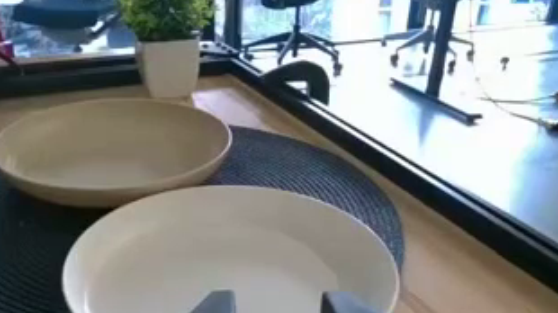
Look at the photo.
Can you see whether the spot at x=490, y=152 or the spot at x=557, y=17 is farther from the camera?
spot at x=557, y=17

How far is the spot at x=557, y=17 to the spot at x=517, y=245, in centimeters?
533.9

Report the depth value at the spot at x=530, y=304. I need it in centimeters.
36.1

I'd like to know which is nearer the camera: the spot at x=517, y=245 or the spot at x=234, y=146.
spot at x=517, y=245

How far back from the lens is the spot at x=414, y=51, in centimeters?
400.2

